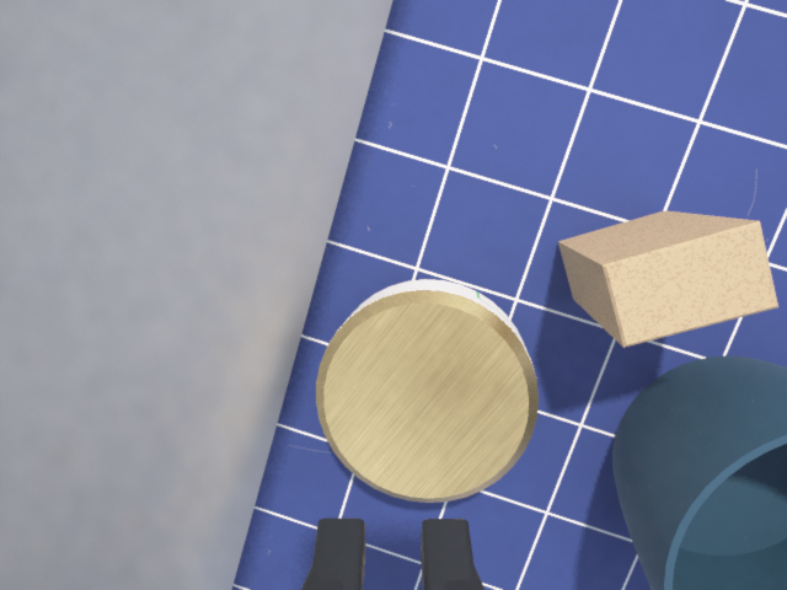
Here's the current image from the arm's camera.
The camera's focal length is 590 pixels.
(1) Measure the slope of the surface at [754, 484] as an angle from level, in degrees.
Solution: 0 degrees
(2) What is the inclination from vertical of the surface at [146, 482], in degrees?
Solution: 0 degrees
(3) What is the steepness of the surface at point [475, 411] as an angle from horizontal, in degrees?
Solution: 0 degrees
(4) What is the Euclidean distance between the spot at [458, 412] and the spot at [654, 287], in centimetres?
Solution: 9 centimeters
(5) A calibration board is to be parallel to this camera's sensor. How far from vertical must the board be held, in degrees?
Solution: 78 degrees
